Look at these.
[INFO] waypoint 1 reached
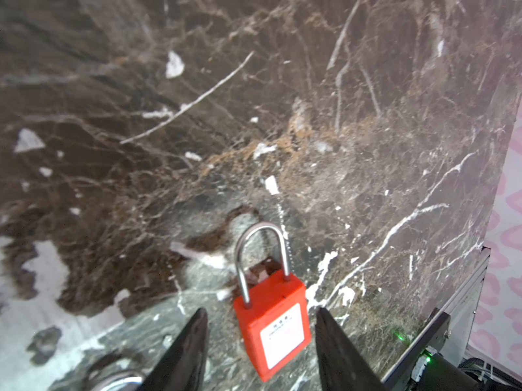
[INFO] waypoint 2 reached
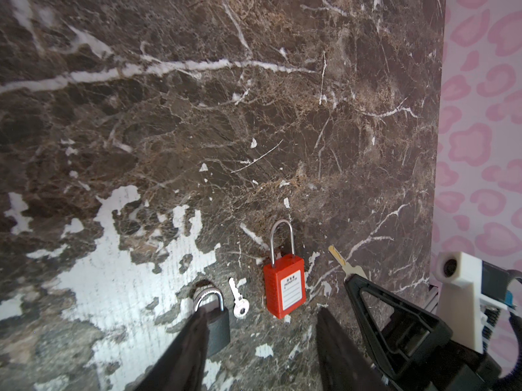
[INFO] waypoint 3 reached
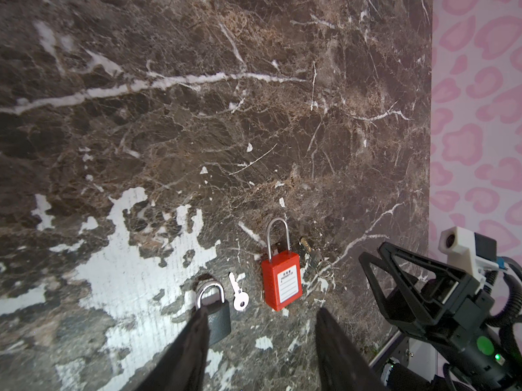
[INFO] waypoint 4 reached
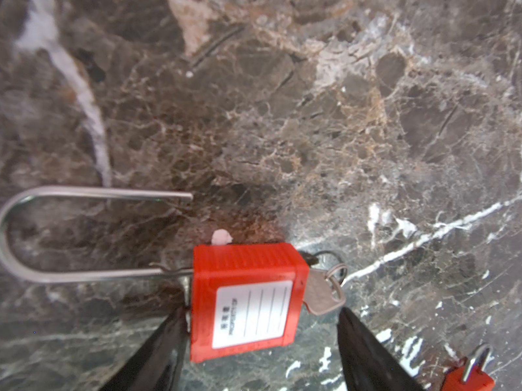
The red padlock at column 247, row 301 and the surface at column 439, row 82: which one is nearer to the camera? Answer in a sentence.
Of the red padlock at column 247, row 301 and the surface at column 439, row 82, the camera is closer to the red padlock at column 247, row 301.
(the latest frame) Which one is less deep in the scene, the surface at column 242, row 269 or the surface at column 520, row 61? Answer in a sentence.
Comparing the surface at column 242, row 269 and the surface at column 520, row 61, the smaller distance from the camera belongs to the surface at column 242, row 269.
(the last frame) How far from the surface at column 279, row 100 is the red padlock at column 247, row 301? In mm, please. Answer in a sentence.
The vector from the red padlock at column 247, row 301 to the surface at column 279, row 100 has a length of 74 millimetres.
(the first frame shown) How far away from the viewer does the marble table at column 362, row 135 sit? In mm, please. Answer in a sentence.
From where the picture was taken, the marble table at column 362, row 135 is about 154 millimetres away.
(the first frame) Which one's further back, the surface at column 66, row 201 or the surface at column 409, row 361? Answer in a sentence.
Ranking the surface at column 66, row 201 and the surface at column 409, row 361 by depth, the farther comes out as the surface at column 409, row 361.
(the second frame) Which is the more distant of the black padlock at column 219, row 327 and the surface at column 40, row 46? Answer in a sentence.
For the black padlock at column 219, row 327 versus the surface at column 40, row 46, the deeper object is the black padlock at column 219, row 327.
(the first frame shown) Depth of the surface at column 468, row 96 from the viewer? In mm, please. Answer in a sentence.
The distance from the camera to the surface at column 468, row 96 is 234 millimetres.
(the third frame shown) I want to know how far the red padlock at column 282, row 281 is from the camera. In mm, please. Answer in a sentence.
The depth of the red padlock at column 282, row 281 is 225 millimetres.
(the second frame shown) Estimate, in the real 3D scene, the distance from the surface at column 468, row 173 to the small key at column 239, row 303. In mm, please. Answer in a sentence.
Going straight from the surface at column 468, row 173 to the small key at column 239, row 303 covers 623 millimetres.
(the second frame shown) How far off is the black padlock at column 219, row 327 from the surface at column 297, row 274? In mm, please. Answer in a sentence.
Going straight from the surface at column 297, row 274 to the black padlock at column 219, row 327 covers 86 millimetres.
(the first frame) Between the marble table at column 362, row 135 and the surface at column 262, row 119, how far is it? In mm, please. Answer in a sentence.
In the real scene, the surface at column 262, row 119 and the marble table at column 362, row 135 are separated by 83 millimetres, point to point.
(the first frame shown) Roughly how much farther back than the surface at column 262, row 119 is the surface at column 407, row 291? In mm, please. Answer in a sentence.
The depth of the surface at column 407, row 291 exceeds that of the surface at column 262, row 119 by 160 millimetres.
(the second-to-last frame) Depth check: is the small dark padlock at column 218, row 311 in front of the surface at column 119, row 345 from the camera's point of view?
No.
